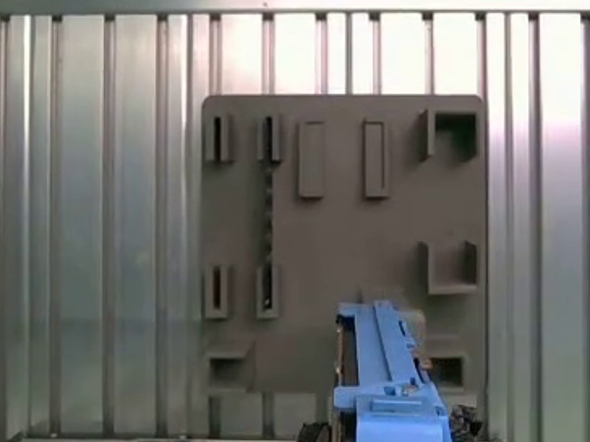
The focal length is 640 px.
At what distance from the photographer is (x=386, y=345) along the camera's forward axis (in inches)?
7.94

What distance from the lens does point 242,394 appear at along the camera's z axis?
440 mm

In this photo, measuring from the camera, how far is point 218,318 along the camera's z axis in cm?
45.5

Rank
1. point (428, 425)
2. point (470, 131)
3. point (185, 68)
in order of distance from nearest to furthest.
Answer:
1. point (428, 425)
2. point (470, 131)
3. point (185, 68)

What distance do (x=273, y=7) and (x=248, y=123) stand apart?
89 mm

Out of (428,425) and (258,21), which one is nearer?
(428,425)

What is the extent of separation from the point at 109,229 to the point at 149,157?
0.199ft

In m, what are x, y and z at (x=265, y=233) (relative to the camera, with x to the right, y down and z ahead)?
(-0.021, 0.009, 0.468)

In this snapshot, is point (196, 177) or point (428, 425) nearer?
point (428, 425)

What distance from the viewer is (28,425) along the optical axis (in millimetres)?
498

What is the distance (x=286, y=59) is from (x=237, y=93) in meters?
0.04

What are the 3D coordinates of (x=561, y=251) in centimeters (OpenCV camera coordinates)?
(19.7, 2.3, 46.2)

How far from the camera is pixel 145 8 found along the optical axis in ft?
1.57

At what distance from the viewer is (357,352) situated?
200 millimetres

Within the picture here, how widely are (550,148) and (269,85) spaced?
213 millimetres

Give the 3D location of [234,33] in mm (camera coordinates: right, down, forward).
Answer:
(-45, -140, 473)

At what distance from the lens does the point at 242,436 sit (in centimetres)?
48.3

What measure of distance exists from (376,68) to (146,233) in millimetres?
210

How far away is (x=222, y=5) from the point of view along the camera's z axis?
47.3 centimetres

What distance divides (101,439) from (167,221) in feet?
0.55

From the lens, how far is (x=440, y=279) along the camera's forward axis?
455 mm

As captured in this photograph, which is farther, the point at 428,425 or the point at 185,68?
the point at 185,68

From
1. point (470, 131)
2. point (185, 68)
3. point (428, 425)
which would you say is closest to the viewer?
point (428, 425)
